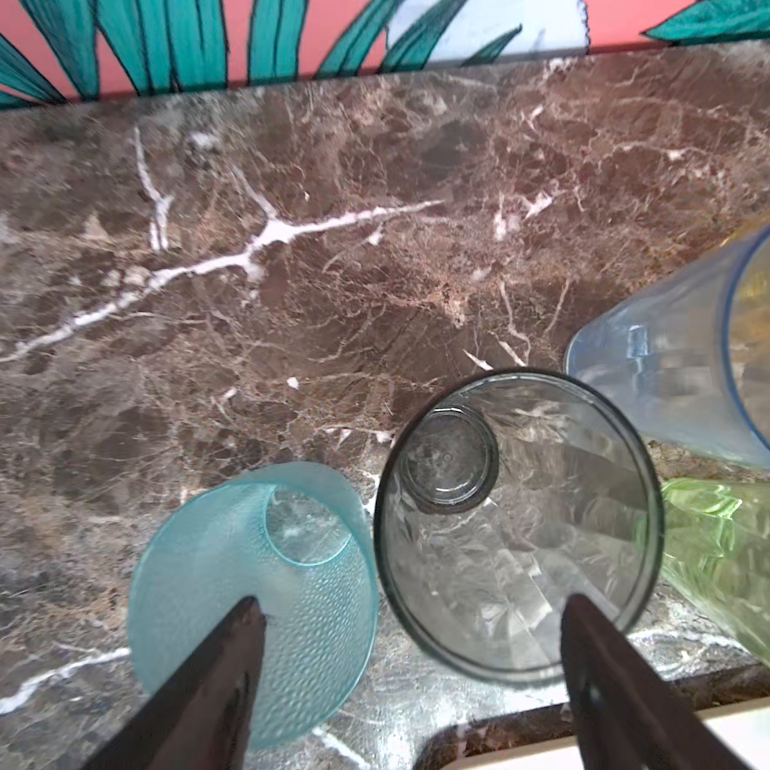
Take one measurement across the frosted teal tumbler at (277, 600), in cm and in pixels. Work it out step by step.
Real span ≈ 7.9 cm
Edges: (156, 534), (369, 651)
Span in pixels = √((369 - 156)² + (651 - 534)²) = 243 px
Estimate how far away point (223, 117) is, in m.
0.262
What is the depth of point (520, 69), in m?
0.273
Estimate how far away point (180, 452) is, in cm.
25.0
